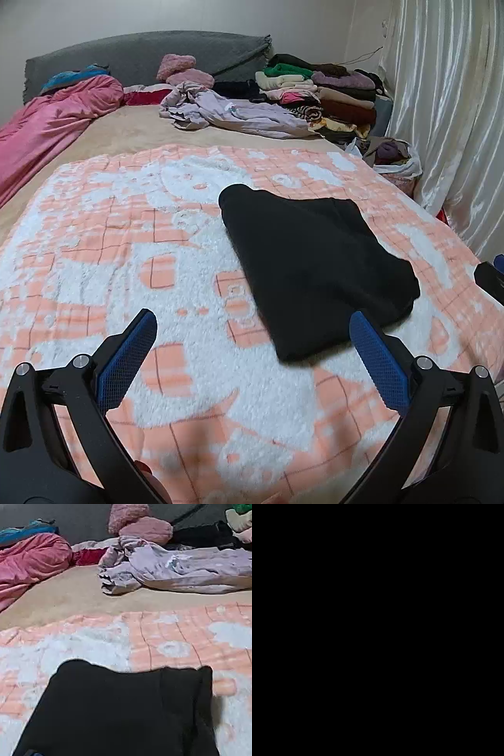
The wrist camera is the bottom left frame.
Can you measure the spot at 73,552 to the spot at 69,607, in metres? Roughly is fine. 1.01 metres
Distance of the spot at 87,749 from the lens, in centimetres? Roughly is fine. 24 centimetres
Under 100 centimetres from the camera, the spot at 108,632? Yep
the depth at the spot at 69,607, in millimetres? 922 millimetres
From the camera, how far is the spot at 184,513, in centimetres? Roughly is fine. 191 centimetres
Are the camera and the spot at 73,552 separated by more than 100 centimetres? Yep
